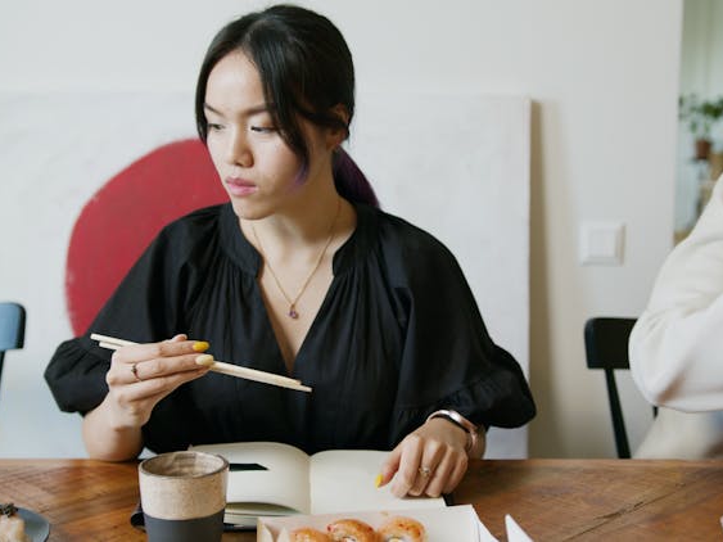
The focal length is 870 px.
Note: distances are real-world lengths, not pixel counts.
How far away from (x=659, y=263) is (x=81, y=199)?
4.60 feet

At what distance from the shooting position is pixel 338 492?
3.51ft

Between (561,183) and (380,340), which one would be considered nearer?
(380,340)

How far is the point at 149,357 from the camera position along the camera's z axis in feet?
3.34

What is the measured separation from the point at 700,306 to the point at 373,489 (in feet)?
1.91

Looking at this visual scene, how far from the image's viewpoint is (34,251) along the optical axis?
7.00 ft

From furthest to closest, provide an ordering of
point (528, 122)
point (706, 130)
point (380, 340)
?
point (706, 130)
point (528, 122)
point (380, 340)

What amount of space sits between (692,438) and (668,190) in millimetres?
849

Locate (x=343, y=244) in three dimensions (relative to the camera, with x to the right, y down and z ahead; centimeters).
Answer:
(-3, -4, 144)

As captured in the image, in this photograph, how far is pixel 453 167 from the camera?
2052 mm

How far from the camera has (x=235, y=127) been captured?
1.21 metres

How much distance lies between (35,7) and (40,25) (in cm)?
4

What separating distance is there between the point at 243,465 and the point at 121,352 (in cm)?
21

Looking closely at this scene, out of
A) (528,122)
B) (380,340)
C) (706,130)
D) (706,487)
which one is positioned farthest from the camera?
(706,130)

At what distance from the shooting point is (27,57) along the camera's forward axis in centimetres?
214

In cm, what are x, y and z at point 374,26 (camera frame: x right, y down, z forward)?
(3, -58, 207)

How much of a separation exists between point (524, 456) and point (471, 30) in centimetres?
103

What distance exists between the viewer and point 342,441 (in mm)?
1374

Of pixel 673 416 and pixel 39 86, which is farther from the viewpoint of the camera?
pixel 39 86

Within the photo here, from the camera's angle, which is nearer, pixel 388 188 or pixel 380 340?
pixel 380 340

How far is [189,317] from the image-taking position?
1.40 meters

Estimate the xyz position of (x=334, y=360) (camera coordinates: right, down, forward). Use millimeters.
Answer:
(-42, 138, 1351)

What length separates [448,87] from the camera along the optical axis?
2079 millimetres
